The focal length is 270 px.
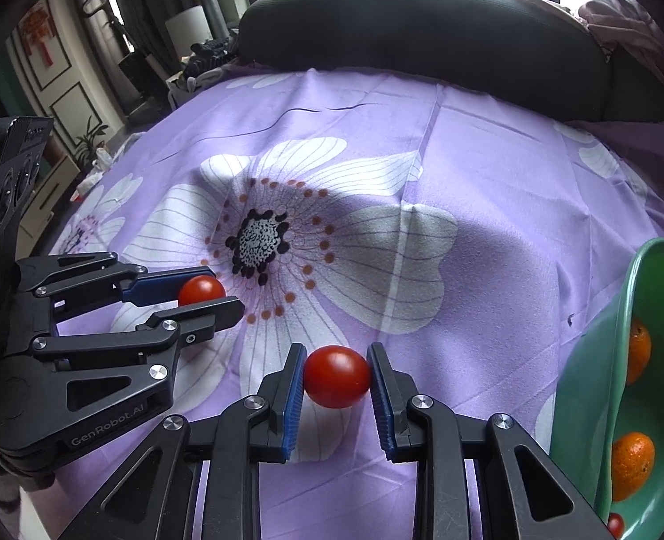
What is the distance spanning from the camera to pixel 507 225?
132 mm

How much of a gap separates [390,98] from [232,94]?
275 millimetres

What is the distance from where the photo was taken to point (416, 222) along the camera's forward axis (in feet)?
0.47

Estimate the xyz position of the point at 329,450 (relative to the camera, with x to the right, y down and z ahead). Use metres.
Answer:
(-0.002, 0.087, 0.112)

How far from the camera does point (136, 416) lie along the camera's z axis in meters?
0.07

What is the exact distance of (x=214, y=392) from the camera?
136mm

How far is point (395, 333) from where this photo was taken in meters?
0.14

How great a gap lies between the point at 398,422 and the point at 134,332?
102mm

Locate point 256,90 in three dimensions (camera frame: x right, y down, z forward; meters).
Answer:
(-0.126, -0.299, 0.371)

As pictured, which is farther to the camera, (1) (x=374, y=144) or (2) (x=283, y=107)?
(2) (x=283, y=107)

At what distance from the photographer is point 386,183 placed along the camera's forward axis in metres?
0.17

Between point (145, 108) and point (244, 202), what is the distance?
7.449ft

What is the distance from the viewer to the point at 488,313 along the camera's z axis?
117mm

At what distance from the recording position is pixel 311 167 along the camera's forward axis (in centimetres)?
18.9

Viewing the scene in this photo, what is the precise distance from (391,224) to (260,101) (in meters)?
0.32

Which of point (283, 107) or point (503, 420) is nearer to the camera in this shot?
point (503, 420)

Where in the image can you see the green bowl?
(582, 385)

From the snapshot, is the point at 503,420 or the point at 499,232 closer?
the point at 503,420
